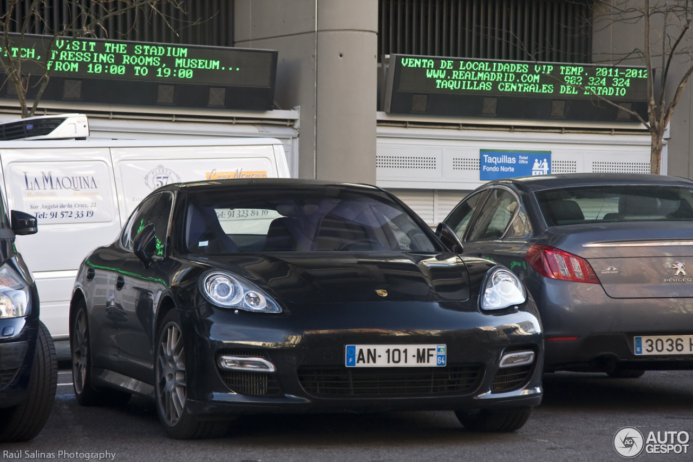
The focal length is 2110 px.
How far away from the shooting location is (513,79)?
40.6 metres

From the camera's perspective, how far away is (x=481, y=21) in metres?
43.9

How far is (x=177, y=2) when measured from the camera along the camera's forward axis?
38906mm

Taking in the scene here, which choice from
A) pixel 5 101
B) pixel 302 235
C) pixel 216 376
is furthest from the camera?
pixel 5 101

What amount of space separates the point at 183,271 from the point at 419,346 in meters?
1.47

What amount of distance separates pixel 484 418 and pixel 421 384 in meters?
1.18

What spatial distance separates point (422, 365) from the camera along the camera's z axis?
993 cm

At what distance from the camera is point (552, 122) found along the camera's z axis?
137ft

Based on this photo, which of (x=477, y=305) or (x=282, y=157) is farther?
(x=282, y=157)

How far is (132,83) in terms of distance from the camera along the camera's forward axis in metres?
35.7

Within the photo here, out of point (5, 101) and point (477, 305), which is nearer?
point (477, 305)

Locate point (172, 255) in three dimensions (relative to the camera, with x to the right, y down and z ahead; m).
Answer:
(-0.95, 0.13, 11.48)

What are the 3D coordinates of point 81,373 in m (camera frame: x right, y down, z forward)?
(-1.70, 0.92, 13.59)

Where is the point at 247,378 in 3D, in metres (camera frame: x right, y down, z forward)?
(-0.46, 0.69, 9.88)

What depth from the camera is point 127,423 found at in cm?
1199

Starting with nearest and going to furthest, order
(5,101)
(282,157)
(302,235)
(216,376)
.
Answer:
(216,376), (302,235), (282,157), (5,101)

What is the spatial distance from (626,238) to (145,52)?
2390 cm

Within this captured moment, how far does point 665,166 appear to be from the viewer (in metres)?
43.2

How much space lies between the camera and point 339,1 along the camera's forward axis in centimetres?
3609

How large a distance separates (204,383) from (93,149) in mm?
9057

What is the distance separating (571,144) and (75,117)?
78.6 feet

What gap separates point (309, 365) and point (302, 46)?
27.5m
